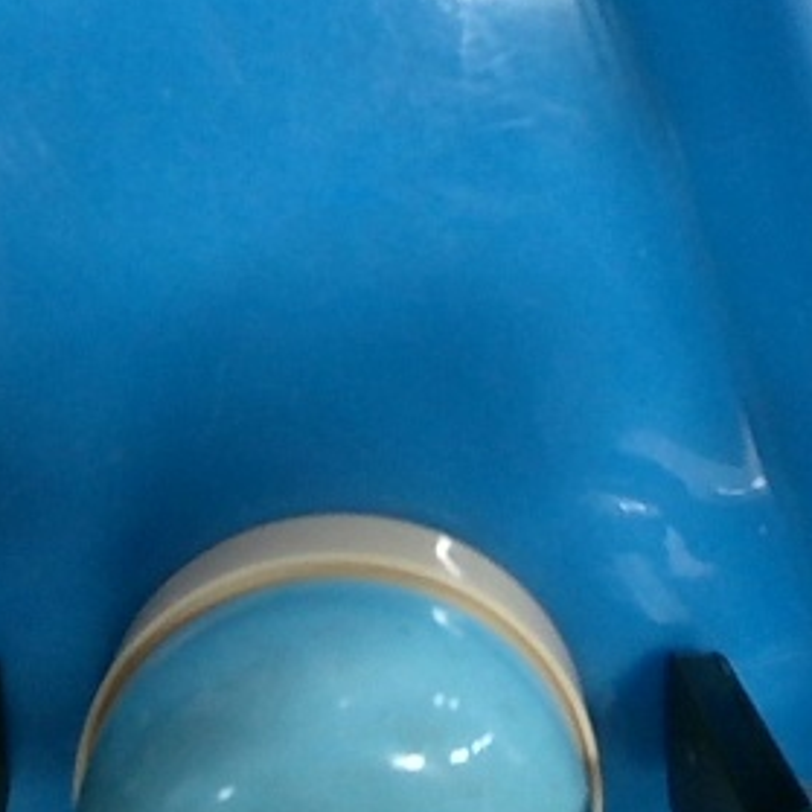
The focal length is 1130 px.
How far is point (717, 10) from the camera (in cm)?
12.1
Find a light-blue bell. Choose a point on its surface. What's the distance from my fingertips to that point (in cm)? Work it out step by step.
Where the fingertips would meet: pixel (333, 676), depth ≈ 16.4 cm
Light-blue bell: pixel (336, 758), depth ≈ 11.7 cm
Ahead = object depth - fingertip depth = 11.7 - 16.4 = -4.7 cm
Right of the fingertips ≈ 0.3 cm
Down from the fingertips ≈ -0.9 cm
Straight-line distance = sqrt(ahead^2 + right^2 + down^2) = sqrt((-4.7)^2 + 0.3^2 + (-0.9)^2) = 4.8 cm
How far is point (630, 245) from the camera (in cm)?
14.1
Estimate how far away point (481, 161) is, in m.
0.14
